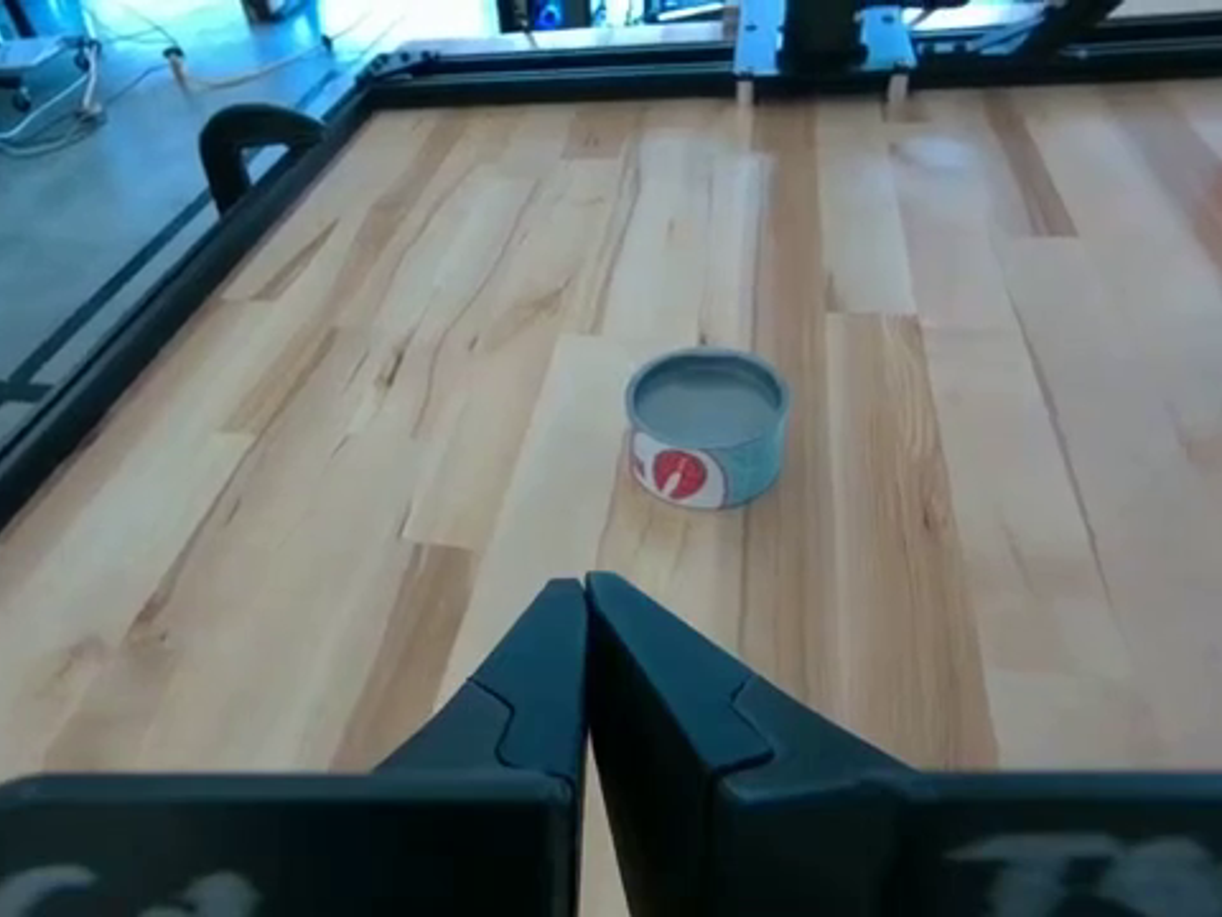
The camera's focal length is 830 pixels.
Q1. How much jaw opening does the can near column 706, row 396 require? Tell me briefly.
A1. Around 2.3 in across.

